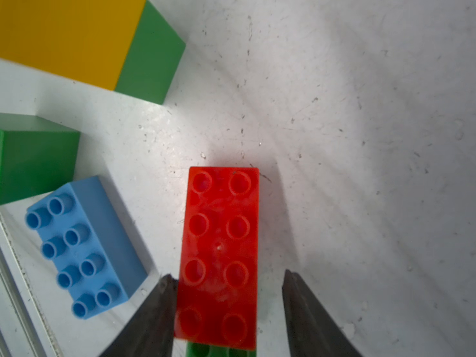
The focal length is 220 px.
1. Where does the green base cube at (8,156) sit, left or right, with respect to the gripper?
Left
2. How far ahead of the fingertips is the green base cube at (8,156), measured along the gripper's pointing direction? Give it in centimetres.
Approx. 1.8 centimetres
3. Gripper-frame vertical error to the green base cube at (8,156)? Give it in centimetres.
Up 5.0 centimetres
